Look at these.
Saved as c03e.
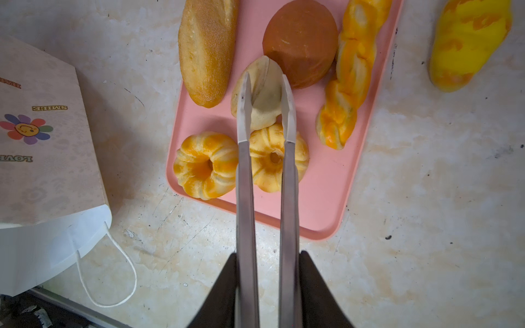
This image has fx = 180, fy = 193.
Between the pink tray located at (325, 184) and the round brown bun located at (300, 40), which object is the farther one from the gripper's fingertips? round brown bun
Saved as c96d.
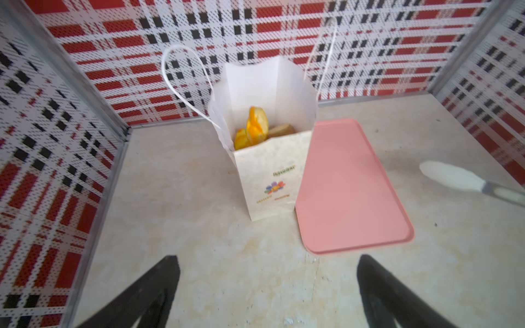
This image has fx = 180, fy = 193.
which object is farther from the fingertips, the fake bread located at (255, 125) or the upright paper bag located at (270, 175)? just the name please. fake bread
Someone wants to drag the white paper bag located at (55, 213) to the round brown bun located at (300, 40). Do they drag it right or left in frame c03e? right
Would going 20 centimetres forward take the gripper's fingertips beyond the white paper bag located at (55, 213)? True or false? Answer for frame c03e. true
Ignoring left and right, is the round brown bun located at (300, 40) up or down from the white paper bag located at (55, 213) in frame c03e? up
